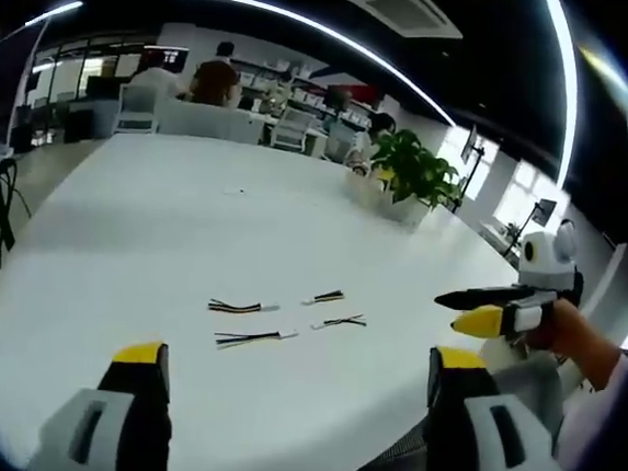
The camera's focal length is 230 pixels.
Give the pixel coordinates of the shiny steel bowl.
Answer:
I'd need a view that shows the shiny steel bowl, and this one doesn't.
Which has more distance from the camera: the spot at <328, 406> or the spot at <402, 326>?
Answer:
the spot at <402, 326>
Between the spot at <200, 113> and the spot at <411, 95>, how far is it?
Answer:
about 5.846 m
is there a potted plant here
Answer:
yes
